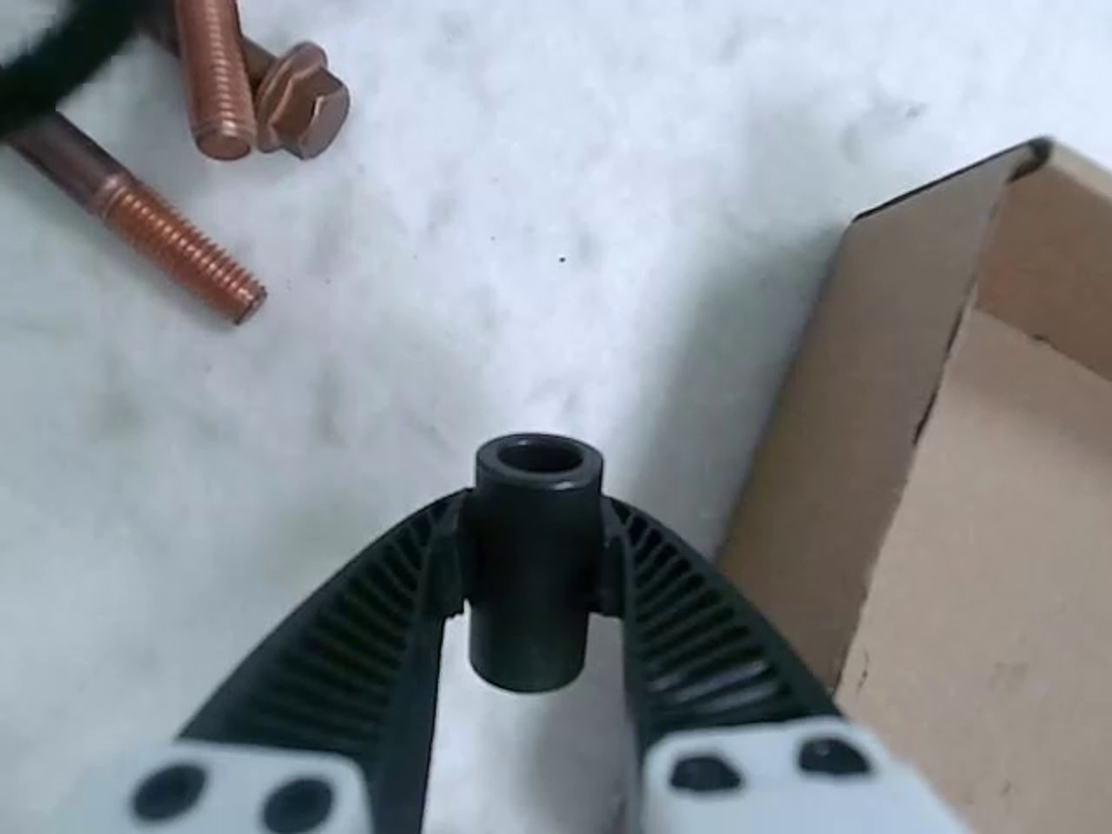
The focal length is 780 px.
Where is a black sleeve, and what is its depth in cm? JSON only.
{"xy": [536, 553], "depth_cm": 11.9}
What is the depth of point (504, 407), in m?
0.163
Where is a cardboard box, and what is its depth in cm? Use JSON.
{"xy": [817, 471], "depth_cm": 15.8}
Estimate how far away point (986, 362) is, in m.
0.202
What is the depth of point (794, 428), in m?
0.173
